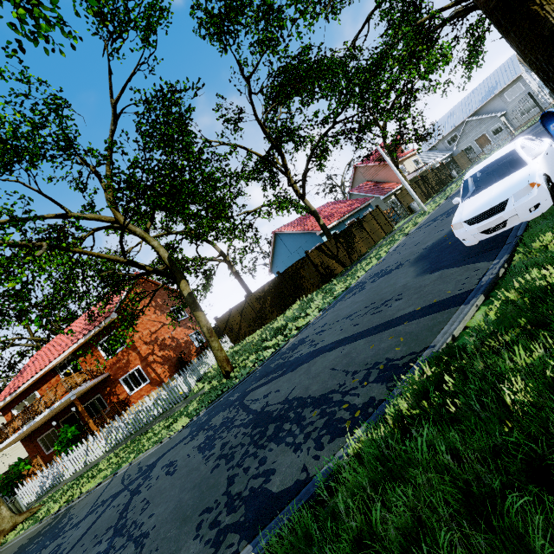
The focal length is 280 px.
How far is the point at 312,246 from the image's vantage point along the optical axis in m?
27.9

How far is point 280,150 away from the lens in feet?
67.2

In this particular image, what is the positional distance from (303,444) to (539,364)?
2707 mm

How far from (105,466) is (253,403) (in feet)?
28.2

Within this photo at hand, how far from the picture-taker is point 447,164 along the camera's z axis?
40969mm

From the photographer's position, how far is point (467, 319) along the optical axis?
3836 mm

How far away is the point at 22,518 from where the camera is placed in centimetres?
1130

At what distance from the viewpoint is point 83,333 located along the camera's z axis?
19734mm

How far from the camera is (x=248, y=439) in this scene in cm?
486

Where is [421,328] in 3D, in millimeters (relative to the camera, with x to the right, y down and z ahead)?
(2329, 827, 4449)

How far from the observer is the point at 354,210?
96.2 ft

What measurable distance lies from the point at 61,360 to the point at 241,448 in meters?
22.0

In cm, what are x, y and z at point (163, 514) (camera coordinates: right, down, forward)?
(-179, 374, 436)

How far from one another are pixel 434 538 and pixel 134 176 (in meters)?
10.6

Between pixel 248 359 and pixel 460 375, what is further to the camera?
pixel 248 359

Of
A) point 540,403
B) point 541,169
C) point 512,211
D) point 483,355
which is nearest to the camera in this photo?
point 540,403

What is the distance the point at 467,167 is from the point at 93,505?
47.6m

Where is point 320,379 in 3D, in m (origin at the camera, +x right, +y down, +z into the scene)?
(0.82, 1.92, 5.18)

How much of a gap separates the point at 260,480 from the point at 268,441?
808mm

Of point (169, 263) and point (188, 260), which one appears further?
point (188, 260)

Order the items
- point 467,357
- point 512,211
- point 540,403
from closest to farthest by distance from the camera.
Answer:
point 540,403
point 467,357
point 512,211

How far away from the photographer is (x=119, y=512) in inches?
221

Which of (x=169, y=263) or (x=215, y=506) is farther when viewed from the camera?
(x=169, y=263)
